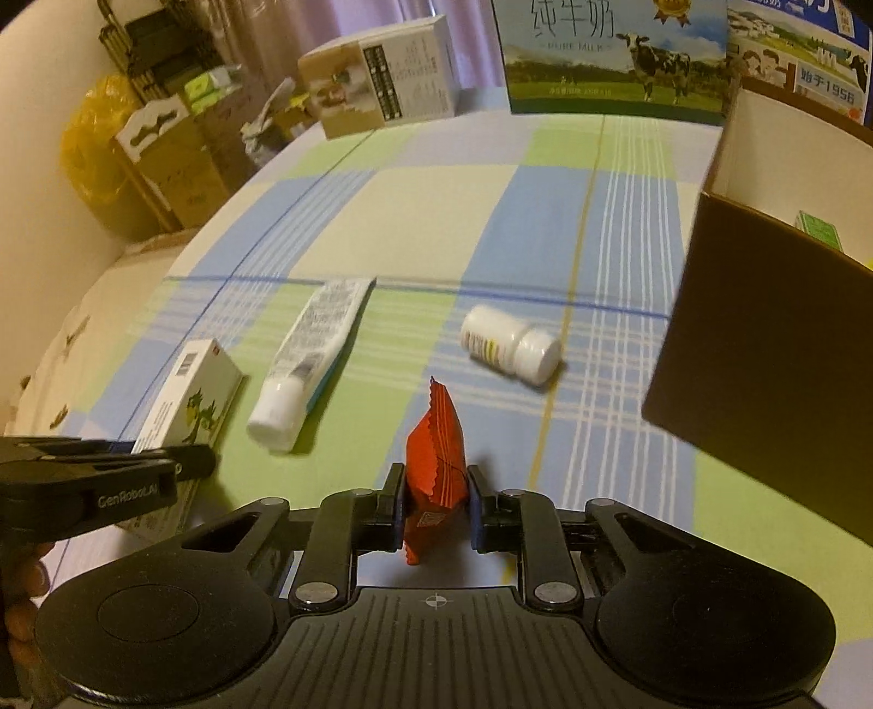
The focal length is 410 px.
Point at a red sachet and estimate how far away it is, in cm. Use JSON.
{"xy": [436, 452], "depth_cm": 12.1}
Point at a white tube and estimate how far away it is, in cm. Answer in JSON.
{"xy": [308, 355], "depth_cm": 22.8}
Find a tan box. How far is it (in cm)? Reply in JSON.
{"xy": [377, 76], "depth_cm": 40.2}
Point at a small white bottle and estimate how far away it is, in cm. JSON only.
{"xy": [510, 340], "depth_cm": 19.5}
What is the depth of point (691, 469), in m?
0.16
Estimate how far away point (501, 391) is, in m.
0.21
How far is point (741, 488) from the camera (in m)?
0.14
